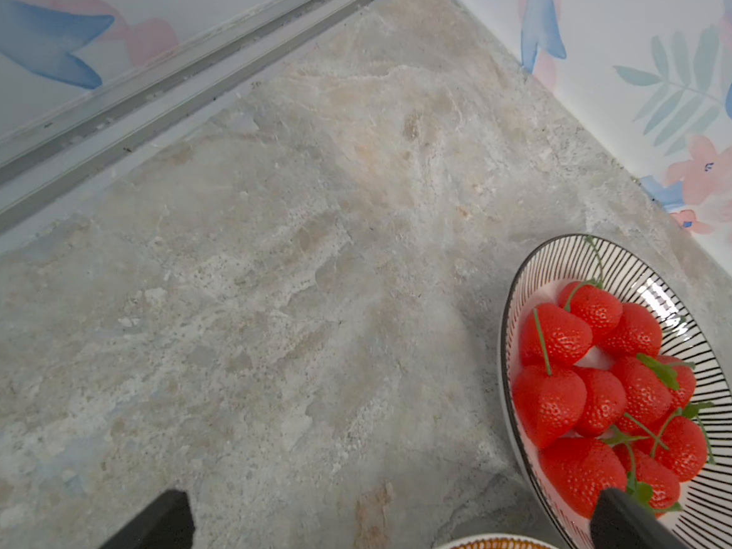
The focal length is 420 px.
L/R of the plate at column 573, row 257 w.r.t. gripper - Right
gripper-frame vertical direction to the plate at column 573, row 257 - Down
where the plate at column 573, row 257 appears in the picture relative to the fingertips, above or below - Above
